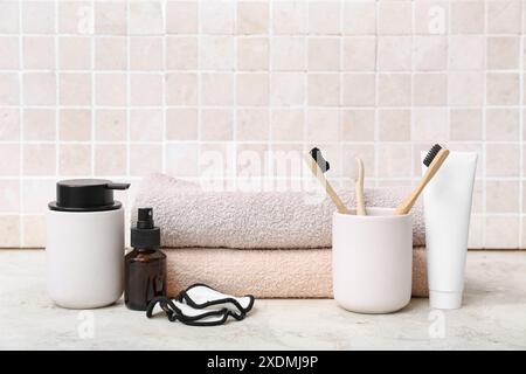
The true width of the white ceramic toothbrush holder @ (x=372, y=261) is 0.079 meters.
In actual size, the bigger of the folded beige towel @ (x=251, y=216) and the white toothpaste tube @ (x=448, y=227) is the folded beige towel.
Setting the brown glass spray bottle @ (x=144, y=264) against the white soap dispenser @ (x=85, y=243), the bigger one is the white soap dispenser.
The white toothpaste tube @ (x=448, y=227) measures 0.043 meters across.
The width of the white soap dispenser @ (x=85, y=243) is 0.078 meters.
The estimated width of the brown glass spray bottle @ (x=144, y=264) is 0.041 meters.
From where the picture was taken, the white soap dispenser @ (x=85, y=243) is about 1.045 meters away.
